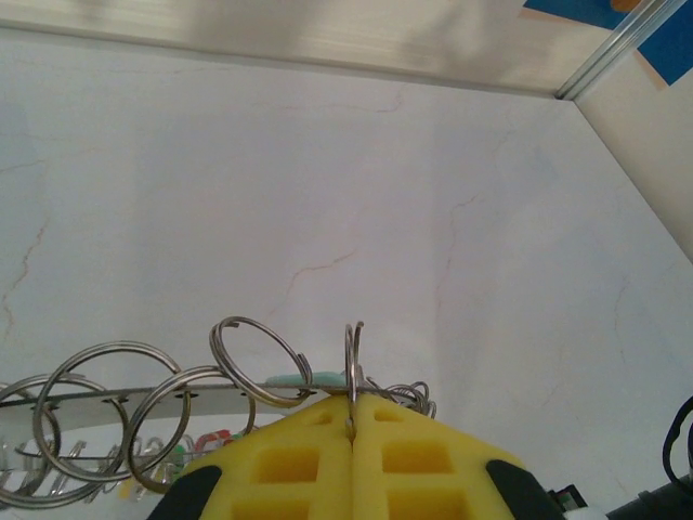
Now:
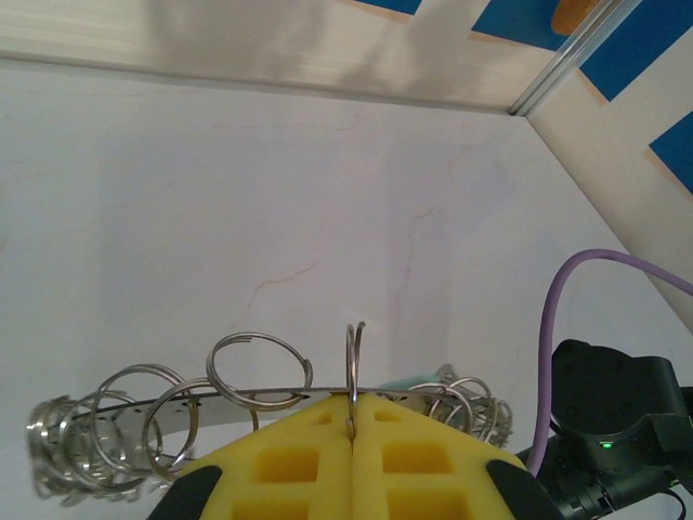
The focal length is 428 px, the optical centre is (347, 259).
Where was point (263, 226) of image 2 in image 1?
[302, 211]
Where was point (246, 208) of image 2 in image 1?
[284, 191]
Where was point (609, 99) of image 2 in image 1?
[669, 82]
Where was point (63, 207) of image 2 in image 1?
[103, 186]
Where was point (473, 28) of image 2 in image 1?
[525, 4]
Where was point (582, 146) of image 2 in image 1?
[634, 134]
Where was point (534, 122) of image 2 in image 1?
[582, 107]
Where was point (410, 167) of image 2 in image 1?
[453, 152]
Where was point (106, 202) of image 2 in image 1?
[145, 181]
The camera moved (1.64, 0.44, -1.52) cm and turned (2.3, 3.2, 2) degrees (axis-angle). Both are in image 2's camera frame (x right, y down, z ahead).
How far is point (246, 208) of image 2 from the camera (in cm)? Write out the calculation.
In image 1: (284, 191)
Lens distortion: small
With the camera's turn undone = (284, 191) rotated by (-2.3, -3.2, -2) degrees = (258, 211)
Disparity in x = 258 - 246 = 12 px
Pixels from centre = 258 - 347 = -89 px
Depth = (focal length * move right - pixels from centre * move ahead) / disparity = (428 * 1.64 - (-89) * (-1.52)) / 12 = (701.92 - 135.28) / 12 = 566.64 / 12 = 47.2 cm
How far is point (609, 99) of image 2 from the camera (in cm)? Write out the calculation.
In image 1: (669, 82)
Lens distortion: small
With the camera's turn undone = (669, 82) rotated by (-2.3, -3.2, -2) degrees = (623, 98)
Disparity in x = 623 - 609 = 14 px
Pixels from centre = 623 - 347 = 276 px
Depth = (focal length * move right - pixels from centre * move ahead) / disparity = (428 * 1.64 - 276 * (-1.52)) / 14 = (701.92 - (-419.52)) / 14 = 1121.44 / 14 = 80.1 cm
